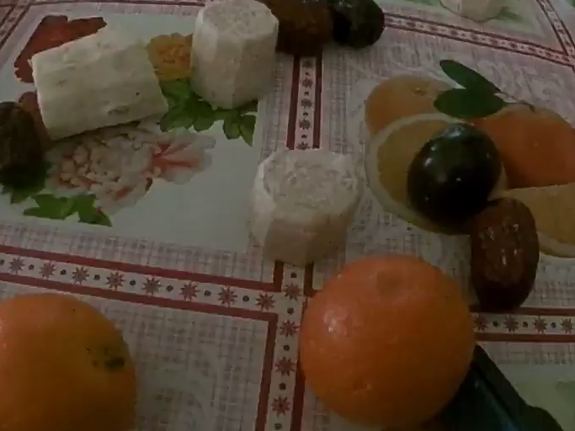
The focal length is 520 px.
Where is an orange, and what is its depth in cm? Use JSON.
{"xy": [45, 371], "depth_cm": 8.0}
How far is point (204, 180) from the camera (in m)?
0.14
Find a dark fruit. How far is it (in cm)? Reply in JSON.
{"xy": [452, 173], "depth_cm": 12.3}
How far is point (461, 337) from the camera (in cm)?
8.9
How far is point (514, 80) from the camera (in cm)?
17.0
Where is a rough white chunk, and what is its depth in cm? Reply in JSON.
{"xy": [303, 200], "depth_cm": 11.1}
